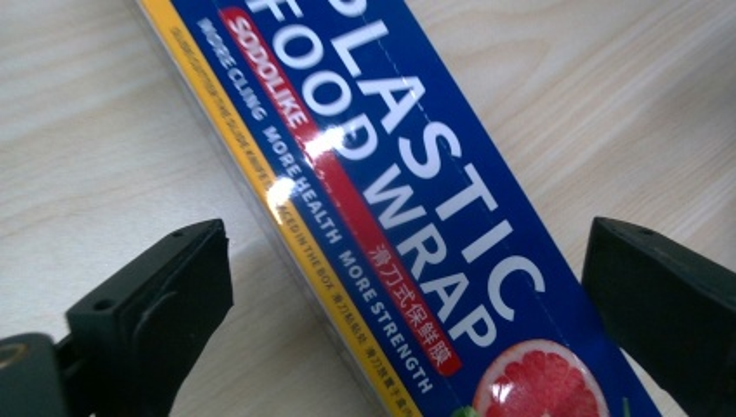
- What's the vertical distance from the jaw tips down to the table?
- 1.7cm
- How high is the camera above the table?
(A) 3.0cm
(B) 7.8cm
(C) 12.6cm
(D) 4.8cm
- C
